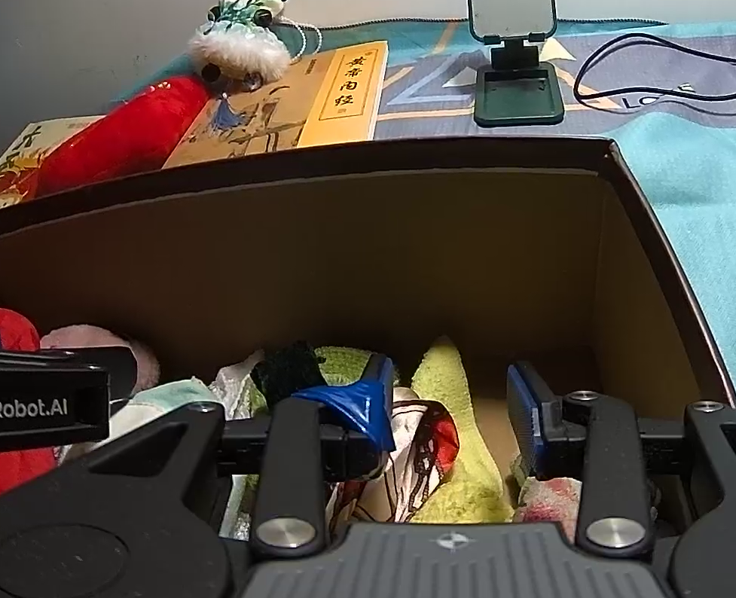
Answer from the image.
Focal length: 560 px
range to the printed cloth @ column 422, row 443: 18.3 cm.
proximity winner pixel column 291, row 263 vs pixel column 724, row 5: Pixel column 291, row 263.
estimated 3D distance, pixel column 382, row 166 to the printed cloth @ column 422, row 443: 10.2 cm.
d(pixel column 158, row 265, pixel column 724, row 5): 56.1 cm.
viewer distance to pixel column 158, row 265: 24.7 cm.
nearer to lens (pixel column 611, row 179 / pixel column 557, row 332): Pixel column 611, row 179.
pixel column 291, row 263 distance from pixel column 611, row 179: 13.4 cm.
